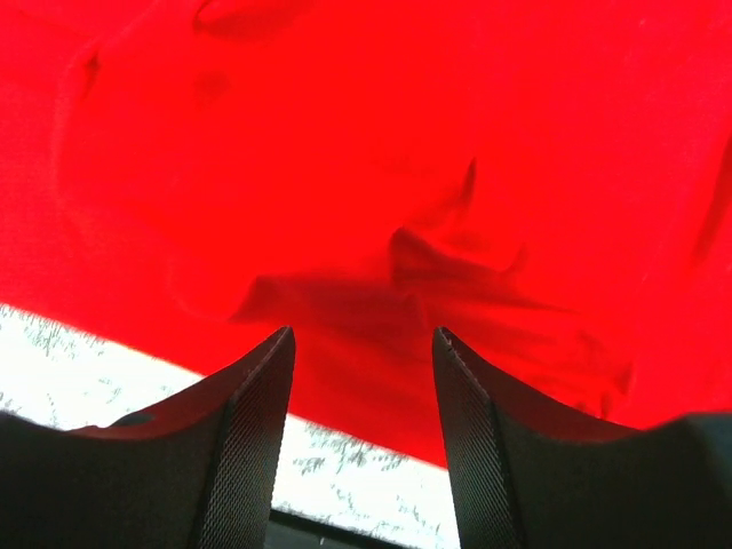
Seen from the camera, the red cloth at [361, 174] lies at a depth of 16cm.
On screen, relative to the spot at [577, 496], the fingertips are higher.
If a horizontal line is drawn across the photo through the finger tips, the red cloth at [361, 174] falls above it.
